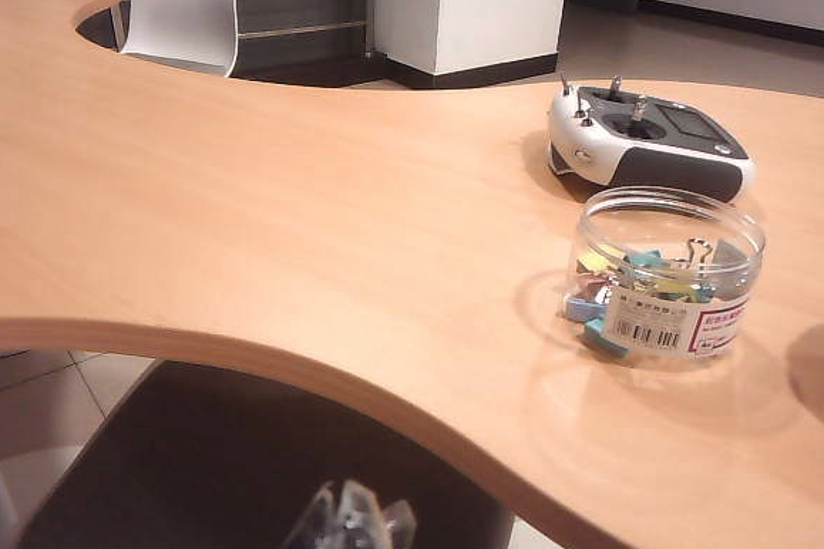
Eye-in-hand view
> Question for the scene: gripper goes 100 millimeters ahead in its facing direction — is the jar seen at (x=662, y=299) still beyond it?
Yes.
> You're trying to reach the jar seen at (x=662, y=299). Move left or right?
Right for the jar seen at (x=662, y=299).
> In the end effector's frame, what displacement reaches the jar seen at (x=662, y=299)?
Shift 147 millimeters right, 104 millimeters down and 224 millimeters forward.
